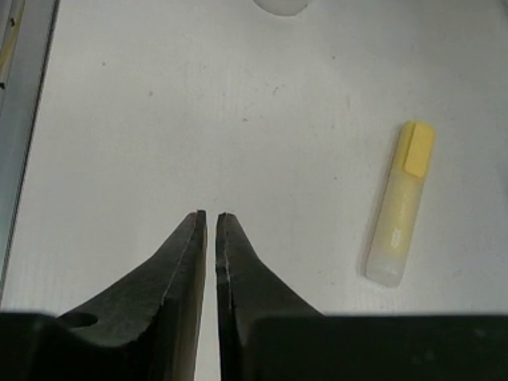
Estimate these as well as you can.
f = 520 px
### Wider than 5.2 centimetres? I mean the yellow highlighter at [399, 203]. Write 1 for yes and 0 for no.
0

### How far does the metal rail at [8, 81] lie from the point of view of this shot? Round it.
~34 centimetres

